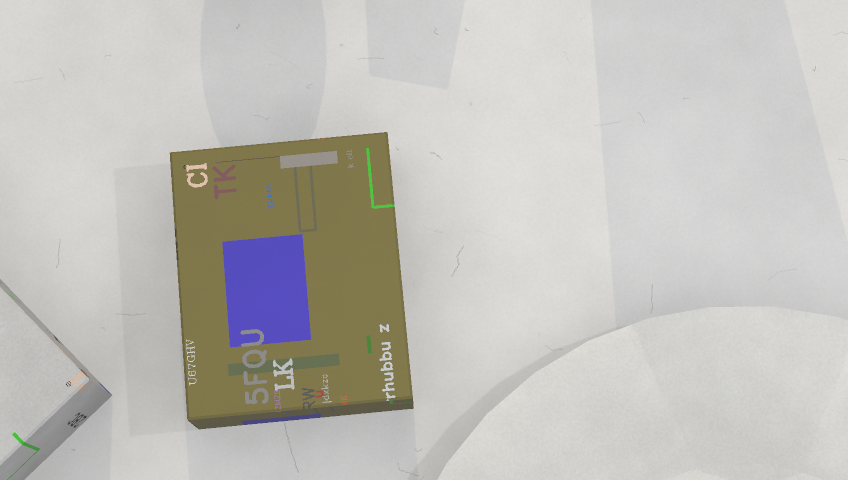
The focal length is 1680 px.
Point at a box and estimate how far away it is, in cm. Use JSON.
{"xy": [289, 281], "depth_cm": 53.9}
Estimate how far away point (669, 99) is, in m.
0.58
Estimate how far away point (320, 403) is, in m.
0.53
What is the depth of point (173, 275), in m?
0.57
